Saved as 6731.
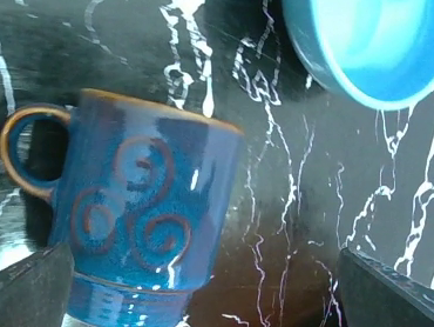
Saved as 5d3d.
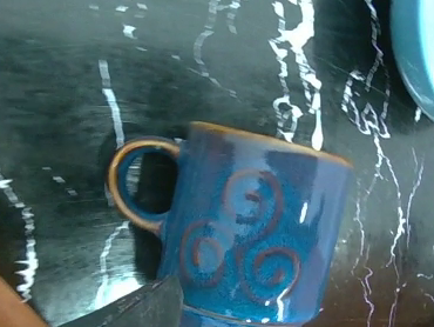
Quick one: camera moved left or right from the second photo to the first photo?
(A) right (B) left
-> A
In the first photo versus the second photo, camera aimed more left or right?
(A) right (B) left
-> A
